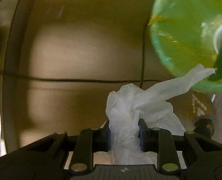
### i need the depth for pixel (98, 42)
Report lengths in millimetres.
335 mm.

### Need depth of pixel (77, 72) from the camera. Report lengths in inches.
13.0 in.

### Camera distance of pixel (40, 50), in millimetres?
275 mm.

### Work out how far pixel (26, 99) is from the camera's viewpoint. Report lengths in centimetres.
28.9 cm.

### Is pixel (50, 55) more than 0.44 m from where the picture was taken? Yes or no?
No.

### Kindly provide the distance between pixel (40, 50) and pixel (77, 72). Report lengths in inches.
3.7 in.

